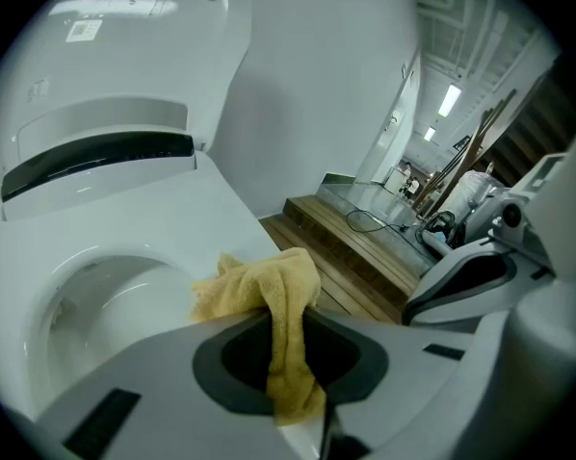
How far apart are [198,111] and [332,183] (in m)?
1.21

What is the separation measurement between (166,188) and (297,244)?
0.66 meters

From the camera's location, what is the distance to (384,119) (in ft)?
3.99

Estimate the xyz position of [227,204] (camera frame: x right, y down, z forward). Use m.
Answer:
(-0.077, -0.033, 0.176)

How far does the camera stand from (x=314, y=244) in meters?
0.80

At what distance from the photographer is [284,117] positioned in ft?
1.68

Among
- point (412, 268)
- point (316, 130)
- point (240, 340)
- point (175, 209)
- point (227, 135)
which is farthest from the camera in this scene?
point (412, 268)

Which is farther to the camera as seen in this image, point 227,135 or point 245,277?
point 227,135

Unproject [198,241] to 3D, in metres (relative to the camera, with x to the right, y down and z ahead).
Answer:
(-0.091, 0.011, 0.134)

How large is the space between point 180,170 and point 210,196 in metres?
0.06

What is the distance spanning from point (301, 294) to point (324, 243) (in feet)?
2.44

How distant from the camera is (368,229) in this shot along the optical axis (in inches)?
35.61

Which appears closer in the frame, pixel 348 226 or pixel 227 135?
pixel 227 135

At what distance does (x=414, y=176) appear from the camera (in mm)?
3558

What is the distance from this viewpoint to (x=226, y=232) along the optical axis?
0.492 feet

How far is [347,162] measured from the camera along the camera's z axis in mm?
1195

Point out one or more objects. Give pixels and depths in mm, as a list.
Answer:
- yellow cloth (263, 282): 92 mm
- toilet seat (216, 210): 164 mm

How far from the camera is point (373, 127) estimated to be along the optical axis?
113.9 centimetres
